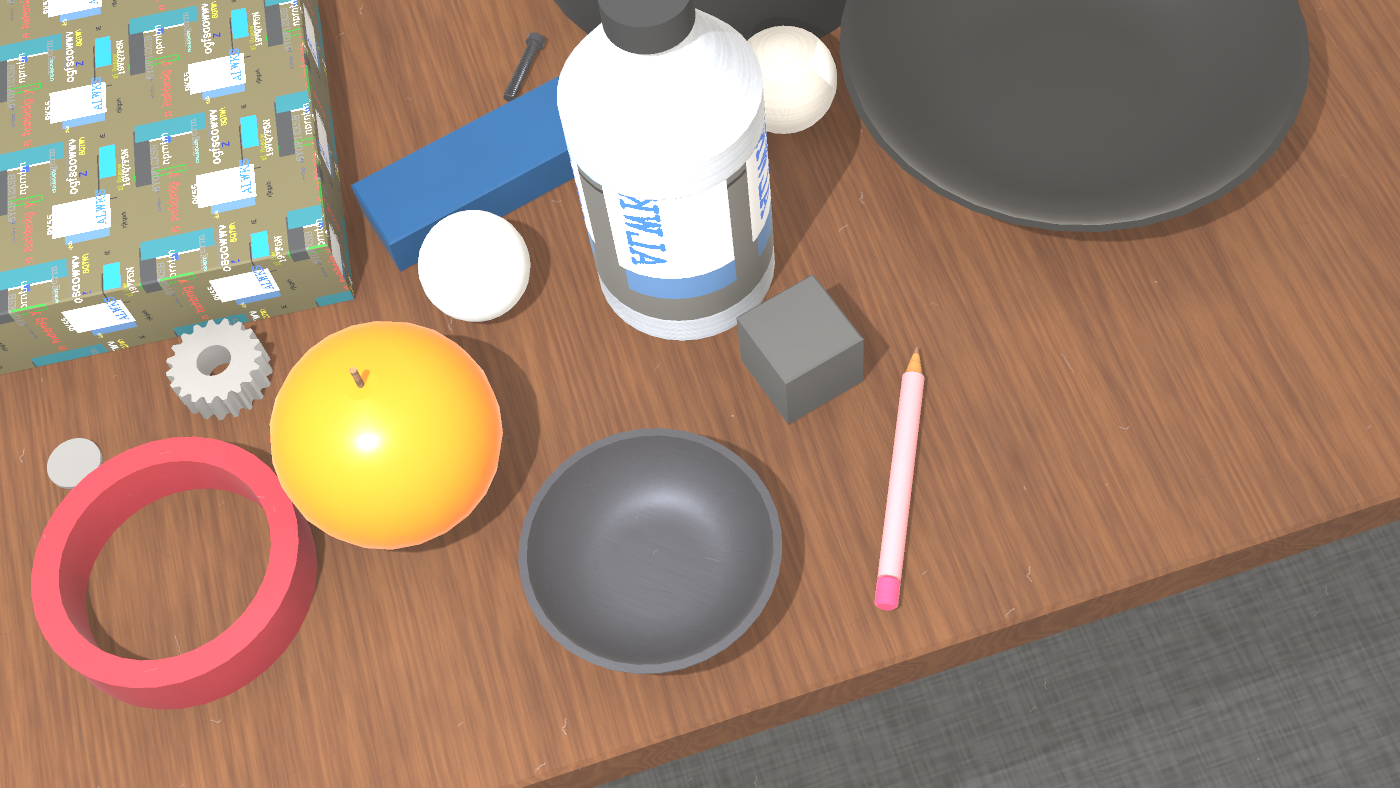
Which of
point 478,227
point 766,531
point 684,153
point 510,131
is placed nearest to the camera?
point 684,153

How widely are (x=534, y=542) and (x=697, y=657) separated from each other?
0.07m

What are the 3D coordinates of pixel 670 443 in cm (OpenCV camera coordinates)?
(-1.1, 1.8, 60.2)

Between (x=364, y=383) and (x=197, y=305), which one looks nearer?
(x=364, y=383)

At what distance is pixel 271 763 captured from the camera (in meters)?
0.58

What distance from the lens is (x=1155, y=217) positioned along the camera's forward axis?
2.023 ft

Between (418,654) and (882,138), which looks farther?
(882,138)

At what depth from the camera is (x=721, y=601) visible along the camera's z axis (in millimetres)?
590

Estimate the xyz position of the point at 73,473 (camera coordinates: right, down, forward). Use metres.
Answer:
(-0.238, 0.030, 0.637)

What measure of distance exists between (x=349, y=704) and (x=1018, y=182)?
12.74 inches

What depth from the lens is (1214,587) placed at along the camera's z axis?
1.57 meters

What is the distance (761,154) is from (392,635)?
0.21 m

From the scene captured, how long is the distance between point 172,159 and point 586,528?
0.731ft

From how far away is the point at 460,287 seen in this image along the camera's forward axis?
62.6 cm

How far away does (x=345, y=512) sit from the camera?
56.4 centimetres

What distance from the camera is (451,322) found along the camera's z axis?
0.66 metres

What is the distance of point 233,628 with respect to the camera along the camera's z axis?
22.77 inches

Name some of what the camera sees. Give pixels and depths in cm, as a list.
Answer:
- ball [794,77]: 65.5 cm
